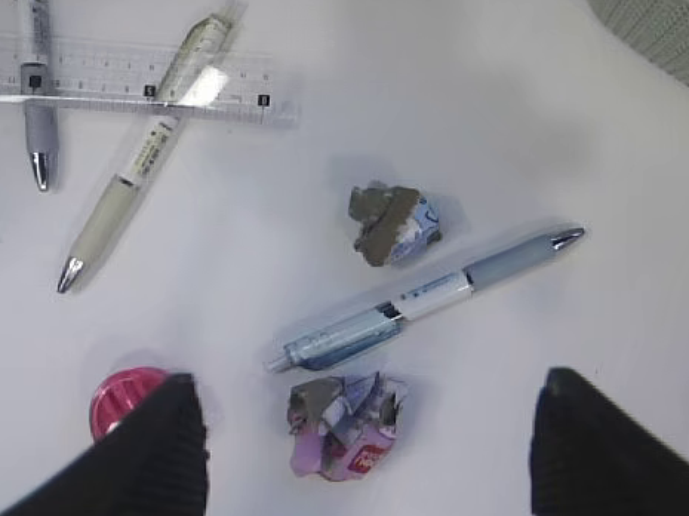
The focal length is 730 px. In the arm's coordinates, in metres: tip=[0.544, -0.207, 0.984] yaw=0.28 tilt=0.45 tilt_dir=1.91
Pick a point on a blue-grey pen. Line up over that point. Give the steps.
Blue-grey pen: at (340, 341)
Spot straight below the gripper: (367, 308)
Offset right in the image ≈ -0.012 m
Offset up in the image ≈ -0.013 m
Image right, in the arm's axes = (cos(yaw), sin(yaw)) = (cos(0.28), sin(0.28)) = (0.961, 0.276)
Image up, in the arm's axes = (-sin(yaw), cos(yaw)) = (-0.276, 0.961)
Move = offset right × image right + offset up × image up = -0.012 × (0.961, 0.276) + (-0.013) × (-0.276, 0.961) = (-0.008, -0.016) m
Target = tip + move = (0.544, -0.207) + (-0.008, -0.016) = (0.536, -0.223) m
Length of the move = √((-0.008)² + (-0.016)²) = 0.018 m
Lined up before the move (within 0.02 m)? 0.018 < 0.02, so yes
